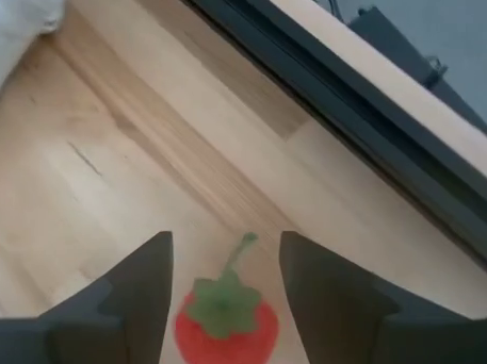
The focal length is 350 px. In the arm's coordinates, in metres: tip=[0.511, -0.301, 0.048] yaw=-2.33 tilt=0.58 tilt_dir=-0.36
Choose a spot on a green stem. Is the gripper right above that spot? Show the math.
Green stem: at (227, 320)
Spot straight below the gripper: (248, 240)
Offset right in the picture ≈ -0.004 m
Offset up in the picture ≈ -0.029 m
Picture right, in the arm's axes = (cos(yaw), sin(yaw)) = (cos(-2.33), sin(-2.33)) = (-0.688, -0.725)
Picture up, in the arm's axes = (-sin(yaw), cos(yaw)) = (0.725, -0.688)
Move = offset right * picture right + offset up * picture up = -0.004 * (-0.688, -0.725) + (-0.029) * (0.725, -0.688) = (-0.018, 0.023) m
New position = tip + move = (0.511, -0.301) + (-0.018, 0.023) = (0.493, -0.278) m
Length of the move = sqrt((-0.018)^2 + 0.023^2) = 0.029 m
Lined up (within 0.02 m)? 0.029 >= 0.02, so no
